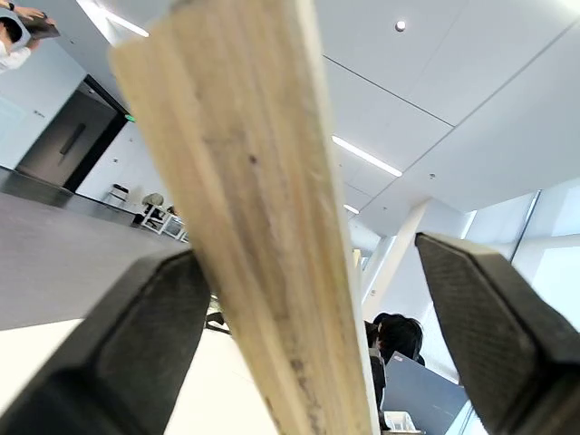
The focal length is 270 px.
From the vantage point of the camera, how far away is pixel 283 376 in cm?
9.0

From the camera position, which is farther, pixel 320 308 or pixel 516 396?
pixel 320 308

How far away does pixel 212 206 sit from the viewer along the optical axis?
72 millimetres

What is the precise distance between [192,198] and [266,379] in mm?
64

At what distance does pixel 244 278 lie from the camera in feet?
0.261

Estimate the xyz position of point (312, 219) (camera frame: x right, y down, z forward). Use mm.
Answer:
(2, -3, 72)

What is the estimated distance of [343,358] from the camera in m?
0.085

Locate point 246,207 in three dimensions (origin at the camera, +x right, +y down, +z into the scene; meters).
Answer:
(-0.015, -0.006, 0.071)

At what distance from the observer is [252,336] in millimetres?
87

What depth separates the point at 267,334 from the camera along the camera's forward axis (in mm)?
85

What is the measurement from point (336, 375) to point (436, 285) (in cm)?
4.3

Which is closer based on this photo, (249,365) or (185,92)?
(185,92)

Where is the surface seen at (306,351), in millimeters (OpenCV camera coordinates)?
(0, 36, 82)

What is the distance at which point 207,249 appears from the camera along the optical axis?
0.252 ft

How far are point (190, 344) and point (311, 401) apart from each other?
0.048 meters

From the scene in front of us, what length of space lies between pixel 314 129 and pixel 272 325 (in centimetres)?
5.7

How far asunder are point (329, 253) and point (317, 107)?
0.122ft

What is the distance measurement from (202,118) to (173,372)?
6.2 cm

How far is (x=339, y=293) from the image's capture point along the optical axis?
0.074 meters

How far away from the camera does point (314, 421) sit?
0.325 feet

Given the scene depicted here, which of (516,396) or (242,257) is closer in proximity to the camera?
(516,396)
